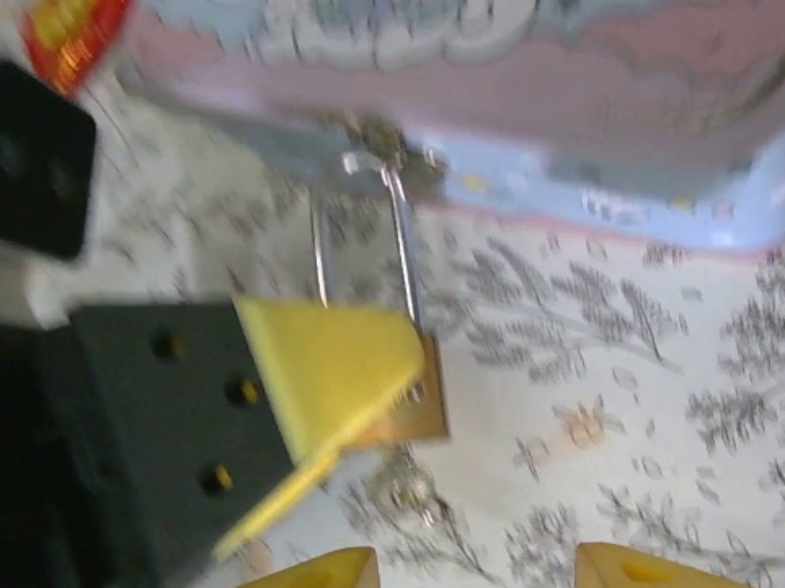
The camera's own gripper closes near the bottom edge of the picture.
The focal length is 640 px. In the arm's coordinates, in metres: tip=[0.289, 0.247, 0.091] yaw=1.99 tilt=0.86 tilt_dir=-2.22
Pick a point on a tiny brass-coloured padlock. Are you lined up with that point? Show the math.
Tiny brass-coloured padlock: at (420, 417)
Going straight down, the gripper lands at: (625, 552)
Error right in the picture ~ -0.032 m
Error up in the picture ~ 0.032 m
Picture right, in the arm's axes = (cos(yaw), sin(yaw)) = (cos(1.99), sin(1.99)) = (-0.407, 0.913)
Picture up, in the arm's axes = (-sin(yaw), cos(yaw)) = (-0.913, -0.407)
Move = error right * picture right + error up * picture up = -0.032 * (-0.407, 0.913) + 0.032 * (-0.913, -0.407) = (-0.016, -0.042) m
Goal = tip + move = (0.289, 0.247) + (-0.016, -0.042) = (0.273, 0.205) m
Length of the move = sqrt((-0.016)**2 + (-0.042)**2) = 0.045 m
Lined up (within 0.02 m)? 0.045 >= 0.02, so no
